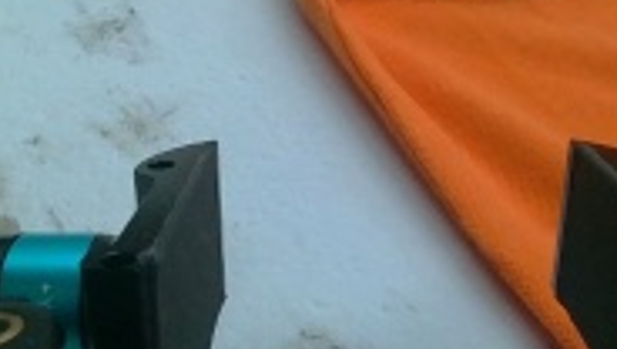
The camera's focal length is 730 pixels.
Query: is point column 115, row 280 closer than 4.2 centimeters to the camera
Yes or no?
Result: no
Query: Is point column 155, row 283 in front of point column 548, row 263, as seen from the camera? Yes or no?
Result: yes
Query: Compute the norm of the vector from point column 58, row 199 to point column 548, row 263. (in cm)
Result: Straight line: 10.5 centimeters.
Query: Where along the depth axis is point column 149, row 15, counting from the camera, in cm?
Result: I'd say 19.8 centimeters.
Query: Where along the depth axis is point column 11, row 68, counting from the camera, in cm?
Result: Estimated at 17.7 centimeters.
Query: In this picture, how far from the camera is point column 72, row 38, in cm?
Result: It's 18.7 centimeters away.
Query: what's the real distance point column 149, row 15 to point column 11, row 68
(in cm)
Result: The distance is about 4.0 centimeters.
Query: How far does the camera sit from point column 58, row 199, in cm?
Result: It's about 15.2 centimeters away.
